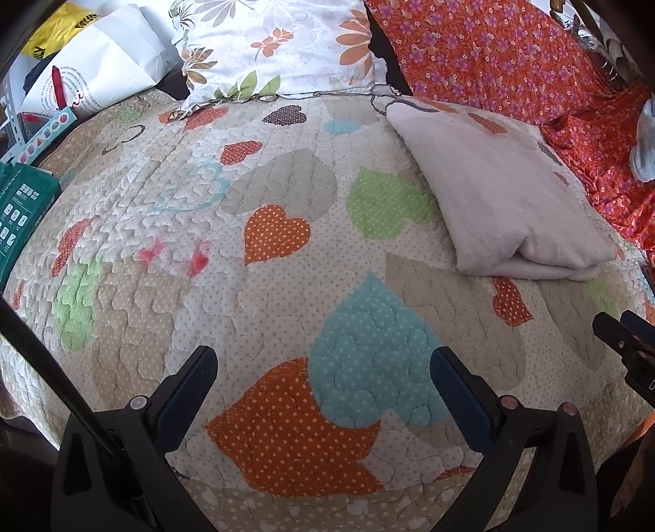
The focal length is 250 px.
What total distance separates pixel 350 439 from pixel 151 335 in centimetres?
14.3

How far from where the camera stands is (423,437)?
0.111 m

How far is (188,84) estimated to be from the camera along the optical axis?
36.3 centimetres

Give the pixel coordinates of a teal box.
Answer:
[21,213]

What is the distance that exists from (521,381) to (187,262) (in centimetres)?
25.7

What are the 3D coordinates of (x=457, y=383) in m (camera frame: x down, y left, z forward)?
(0.041, -0.051, 0.080)

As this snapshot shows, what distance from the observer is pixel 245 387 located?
12.8cm

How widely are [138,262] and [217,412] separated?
0.146 metres

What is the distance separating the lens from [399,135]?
0.962 ft

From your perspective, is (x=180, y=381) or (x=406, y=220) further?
(x=406, y=220)

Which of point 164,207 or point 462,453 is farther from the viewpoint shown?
point 164,207

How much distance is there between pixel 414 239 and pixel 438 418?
0.430 ft

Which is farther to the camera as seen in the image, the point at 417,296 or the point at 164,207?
the point at 164,207

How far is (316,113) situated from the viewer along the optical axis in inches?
13.61

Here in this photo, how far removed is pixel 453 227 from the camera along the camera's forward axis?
16.7 centimetres

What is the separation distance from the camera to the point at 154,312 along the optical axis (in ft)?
0.494

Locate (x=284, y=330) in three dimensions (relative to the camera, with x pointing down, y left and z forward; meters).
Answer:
(0.033, 0.023, 0.148)

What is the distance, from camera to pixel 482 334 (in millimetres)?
139
